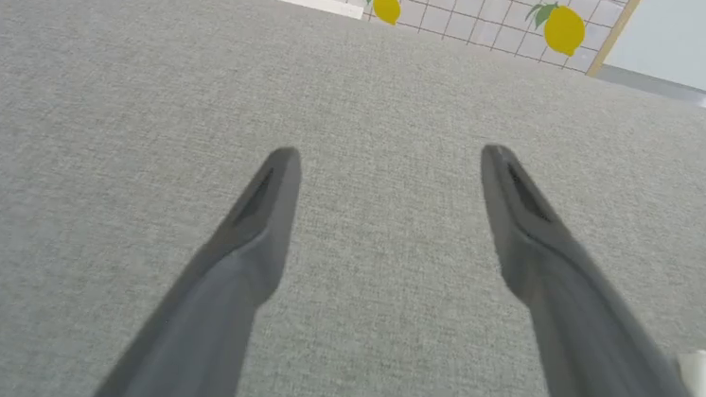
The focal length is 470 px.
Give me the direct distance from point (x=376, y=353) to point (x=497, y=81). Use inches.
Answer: 8.9
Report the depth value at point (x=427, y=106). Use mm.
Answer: 275
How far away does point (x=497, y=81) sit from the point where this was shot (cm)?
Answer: 32.1
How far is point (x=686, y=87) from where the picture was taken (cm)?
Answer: 105.7
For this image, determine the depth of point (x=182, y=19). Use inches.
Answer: 11.7
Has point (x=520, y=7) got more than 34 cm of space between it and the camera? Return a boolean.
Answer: true
